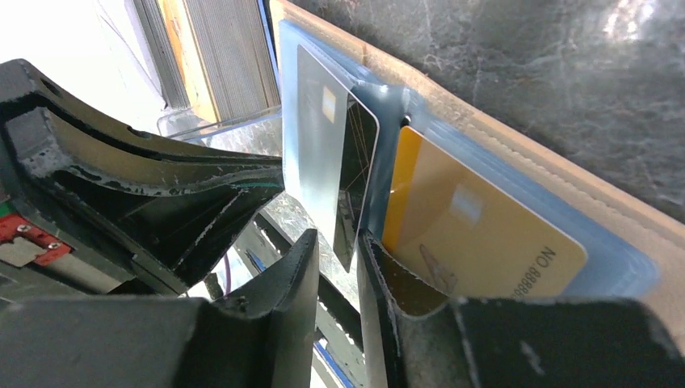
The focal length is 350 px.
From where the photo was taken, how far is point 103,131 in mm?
117

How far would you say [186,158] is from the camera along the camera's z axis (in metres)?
0.143

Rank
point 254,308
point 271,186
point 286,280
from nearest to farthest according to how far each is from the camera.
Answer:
1. point 254,308
2. point 286,280
3. point 271,186

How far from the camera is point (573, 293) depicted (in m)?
0.075

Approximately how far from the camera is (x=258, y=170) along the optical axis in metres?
0.166

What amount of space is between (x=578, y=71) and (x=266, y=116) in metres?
0.137

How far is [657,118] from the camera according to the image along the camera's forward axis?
2.29 inches

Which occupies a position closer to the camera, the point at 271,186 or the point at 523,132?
the point at 523,132

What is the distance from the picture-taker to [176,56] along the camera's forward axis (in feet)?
0.624

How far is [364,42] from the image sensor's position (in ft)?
0.358

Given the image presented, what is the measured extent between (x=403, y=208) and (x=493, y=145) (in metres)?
0.037

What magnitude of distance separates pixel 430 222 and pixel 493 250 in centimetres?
2.1

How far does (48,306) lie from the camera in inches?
1.32

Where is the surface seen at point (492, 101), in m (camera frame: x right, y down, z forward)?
(0.036, -0.022, 0.083)

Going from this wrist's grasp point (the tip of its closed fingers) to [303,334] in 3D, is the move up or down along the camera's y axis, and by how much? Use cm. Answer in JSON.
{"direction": "down", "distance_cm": 1.8}

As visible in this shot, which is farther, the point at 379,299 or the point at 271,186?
the point at 271,186

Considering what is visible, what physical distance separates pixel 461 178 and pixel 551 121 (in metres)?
0.024

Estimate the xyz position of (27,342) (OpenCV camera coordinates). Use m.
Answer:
(-0.028, 0.013, 0.031)

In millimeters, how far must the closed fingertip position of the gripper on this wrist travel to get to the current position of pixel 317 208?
18

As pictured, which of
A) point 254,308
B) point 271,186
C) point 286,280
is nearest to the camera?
point 254,308

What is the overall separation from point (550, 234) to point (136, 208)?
0.419 feet

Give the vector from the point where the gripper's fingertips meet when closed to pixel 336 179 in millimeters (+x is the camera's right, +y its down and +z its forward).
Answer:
(-1, -23, -15)

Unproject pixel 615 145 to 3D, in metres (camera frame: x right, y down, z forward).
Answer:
(0.051, -0.009, 0.064)

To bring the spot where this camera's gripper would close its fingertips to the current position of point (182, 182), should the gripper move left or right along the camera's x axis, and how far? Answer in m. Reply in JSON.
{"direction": "left", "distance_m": 0.057}

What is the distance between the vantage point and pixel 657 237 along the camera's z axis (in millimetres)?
62

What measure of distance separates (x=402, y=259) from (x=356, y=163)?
0.037 meters
